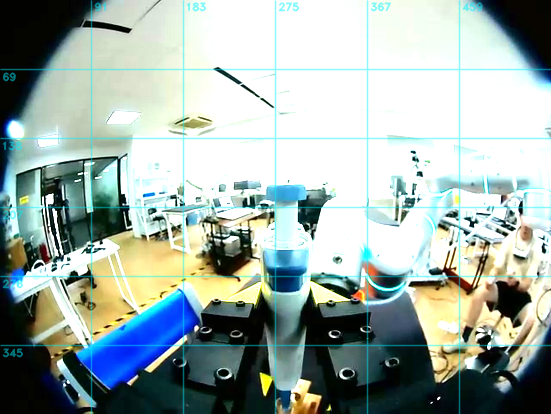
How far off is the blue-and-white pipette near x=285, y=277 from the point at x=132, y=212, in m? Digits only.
5.21
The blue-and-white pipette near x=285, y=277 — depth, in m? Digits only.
0.11
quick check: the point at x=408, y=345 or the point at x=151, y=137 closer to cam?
point at x=408, y=345
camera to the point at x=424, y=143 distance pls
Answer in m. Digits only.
3.94
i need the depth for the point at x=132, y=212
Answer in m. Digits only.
3.52
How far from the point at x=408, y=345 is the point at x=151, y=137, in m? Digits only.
5.56
